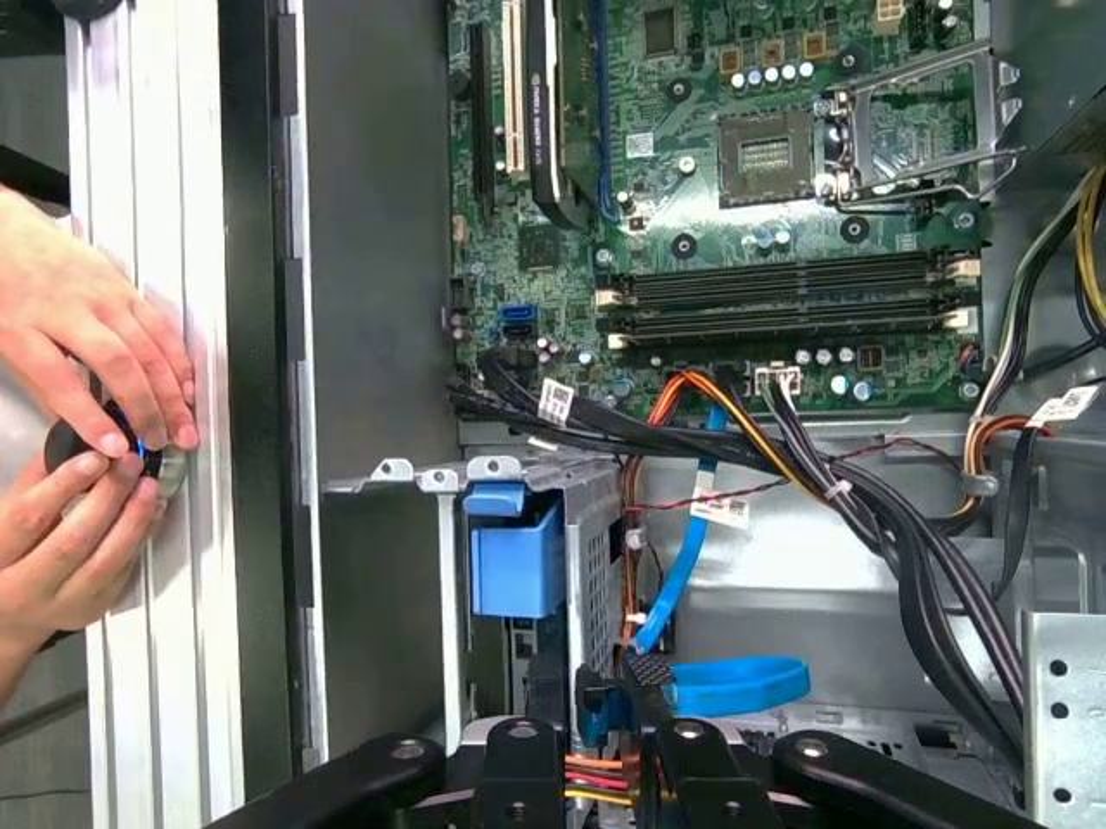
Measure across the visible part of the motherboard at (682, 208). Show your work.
Real size ~ 24.4 cm
Opposite edges: (453, 208), (980, 208)
Size in the image = 980 - 453 = 527 px
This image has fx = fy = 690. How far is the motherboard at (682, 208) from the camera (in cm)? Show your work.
Depth = focal length * real size / size in the image = 690 * 24.4 / 527 = 31.9 cm
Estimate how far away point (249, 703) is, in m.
0.211
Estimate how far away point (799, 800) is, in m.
0.108
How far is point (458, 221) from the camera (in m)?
0.354
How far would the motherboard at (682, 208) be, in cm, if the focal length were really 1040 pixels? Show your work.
Depth = focal length * real size / size in the image = 1040 * 24.4 / 527 = 48.2 cm
